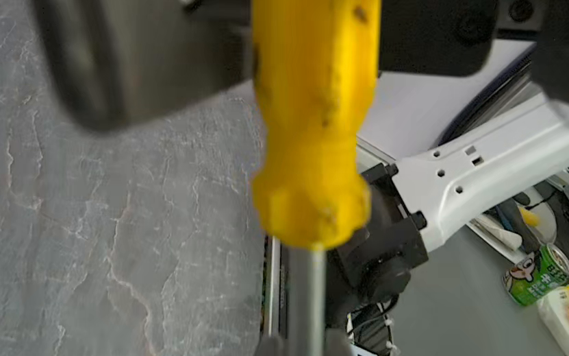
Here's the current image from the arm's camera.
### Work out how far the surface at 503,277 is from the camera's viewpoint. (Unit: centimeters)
About 73.8 cm

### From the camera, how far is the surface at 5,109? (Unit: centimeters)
About 39.2 cm

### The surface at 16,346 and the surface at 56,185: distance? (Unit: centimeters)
About 11.9 cm

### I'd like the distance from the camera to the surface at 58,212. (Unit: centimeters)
About 36.9 cm

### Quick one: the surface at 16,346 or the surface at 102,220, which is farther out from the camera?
The surface at 102,220

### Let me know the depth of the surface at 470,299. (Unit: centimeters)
About 64.6 cm

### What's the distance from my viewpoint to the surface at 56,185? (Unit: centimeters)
About 38.0 cm

